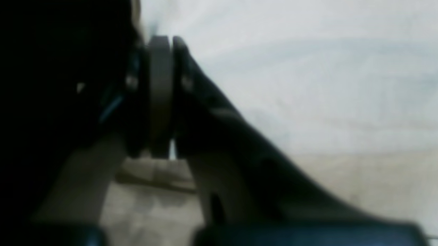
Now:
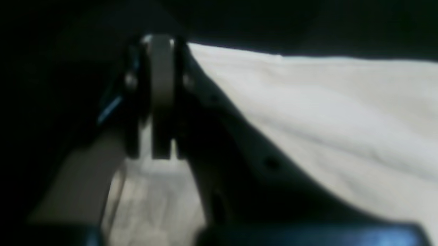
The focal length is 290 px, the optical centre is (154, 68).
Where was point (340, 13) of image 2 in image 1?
out of view
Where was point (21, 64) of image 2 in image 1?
out of view
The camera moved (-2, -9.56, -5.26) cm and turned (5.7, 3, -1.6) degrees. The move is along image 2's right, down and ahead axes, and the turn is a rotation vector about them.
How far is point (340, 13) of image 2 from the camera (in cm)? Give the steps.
Match in image 1: out of view, so can't triangulate
Depth ≈ 23.5 cm
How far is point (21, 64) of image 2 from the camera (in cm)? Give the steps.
Match in image 1: out of view, so can't triangulate
Depth ≈ 24.1 cm
